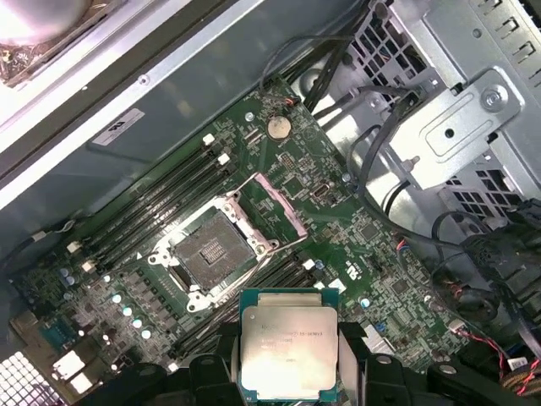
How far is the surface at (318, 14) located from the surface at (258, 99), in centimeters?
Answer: approximately 8.4 centimeters
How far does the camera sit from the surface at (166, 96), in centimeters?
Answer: approximately 18.2 centimeters
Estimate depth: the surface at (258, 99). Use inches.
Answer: approximately 11.7 inches
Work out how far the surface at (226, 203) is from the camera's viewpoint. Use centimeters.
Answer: approximately 29.7 centimeters
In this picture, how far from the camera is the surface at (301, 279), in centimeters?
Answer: approximately 30.2 centimeters
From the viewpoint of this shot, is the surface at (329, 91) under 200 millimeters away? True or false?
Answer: false
